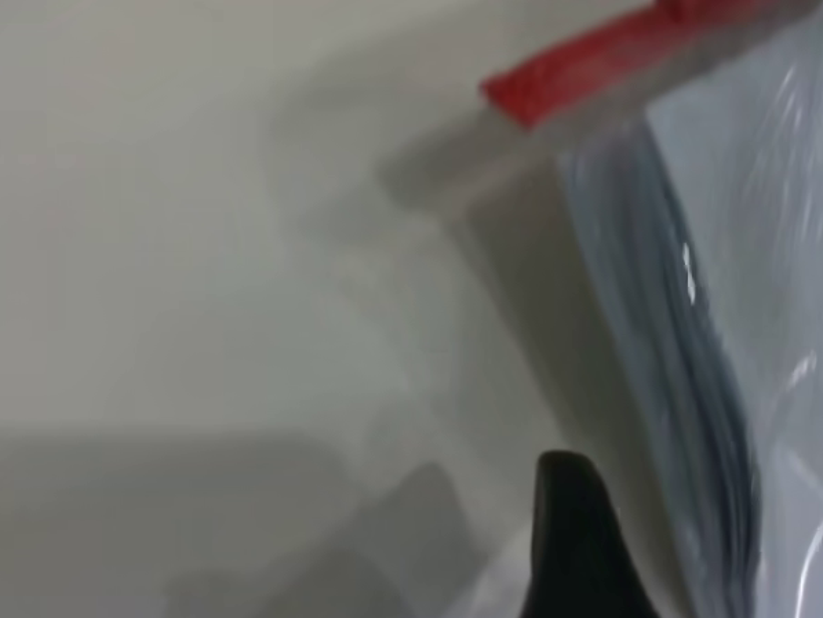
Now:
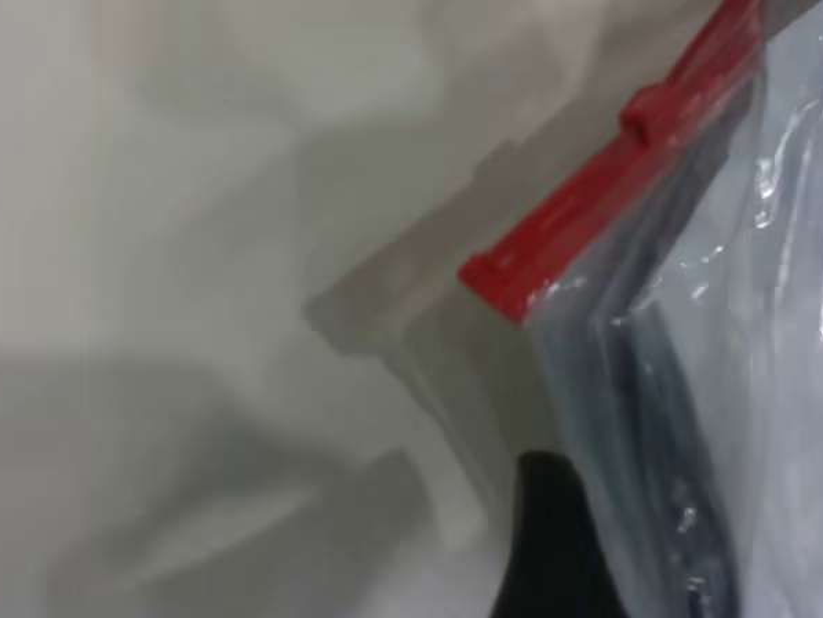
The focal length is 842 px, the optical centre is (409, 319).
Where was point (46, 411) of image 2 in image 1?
[410, 314]
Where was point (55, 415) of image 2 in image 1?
[416, 318]
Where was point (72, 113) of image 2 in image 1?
[438, 108]
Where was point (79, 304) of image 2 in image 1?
[435, 241]
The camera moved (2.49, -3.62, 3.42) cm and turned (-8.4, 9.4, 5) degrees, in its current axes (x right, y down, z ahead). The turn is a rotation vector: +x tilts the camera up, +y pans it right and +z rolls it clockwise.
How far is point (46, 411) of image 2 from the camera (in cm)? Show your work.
In image 1: (410, 314)
Lens distortion: small
Corrected for the turn = (410, 314) rotated by (8.4, -9.4, -5) degrees = (264, 195)
Shift in x = 264 - 46 = 218 px
Pixels from centre = 264 - 409 = -145 px
Depth = (focal length * move right - pixels from centre * move ahead) / shift = (842 * 2.49 - (-145) * 3.42) / 218 = (2096.58 - (-495.9)) / 218 = 2592.48 / 218 = 11.9 cm
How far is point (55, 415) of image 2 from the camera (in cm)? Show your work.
In image 1: (416, 318)
Lens distortion: small
Corrected for the turn = (416, 318) rotated by (8.4, -9.4, -5) degrees = (270, 198)
Shift in y = 198 - 415 = -217 px
Pixels from centre = 198 - 319 = -121 px
Depth = (focal length * move down - pixels from centre * move ahead) / shift = (842 * (-3.62) - (-121) * 3.42) / (-217) = (-3048.04 - (-413.82)) / (-217) = -2634.22 / (-217) = 12.1 cm
